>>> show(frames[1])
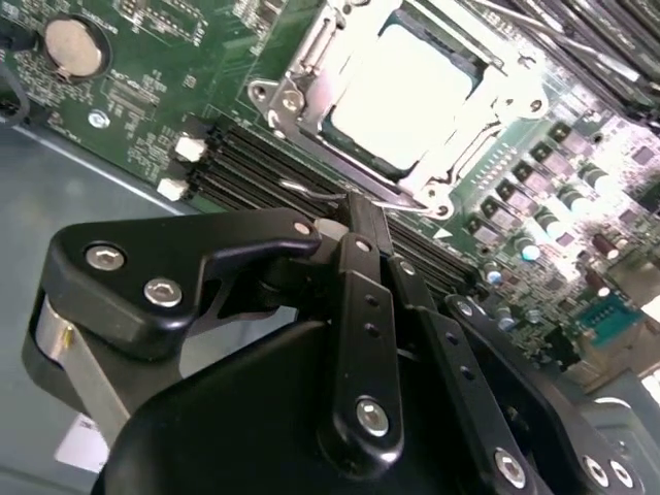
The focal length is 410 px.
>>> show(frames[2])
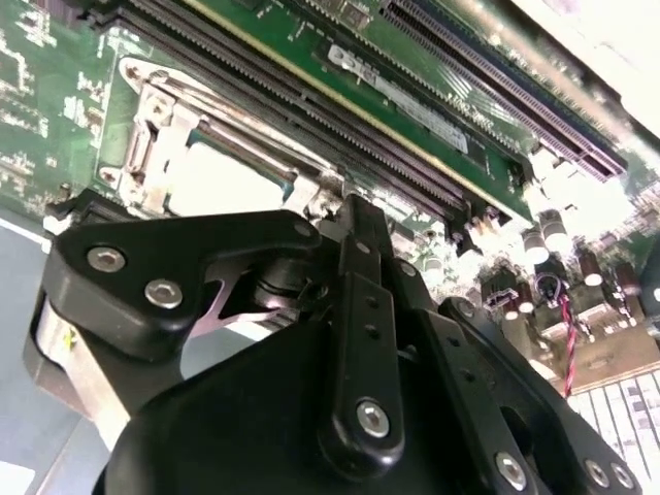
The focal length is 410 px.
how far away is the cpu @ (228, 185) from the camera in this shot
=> 0.16 m
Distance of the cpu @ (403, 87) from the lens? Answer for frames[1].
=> 0.15 m
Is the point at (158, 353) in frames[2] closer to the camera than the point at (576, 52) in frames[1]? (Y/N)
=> Y
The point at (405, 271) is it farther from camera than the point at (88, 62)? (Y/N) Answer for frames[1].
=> N
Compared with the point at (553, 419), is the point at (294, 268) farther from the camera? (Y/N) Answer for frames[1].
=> Y
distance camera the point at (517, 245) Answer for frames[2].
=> 0.17 m
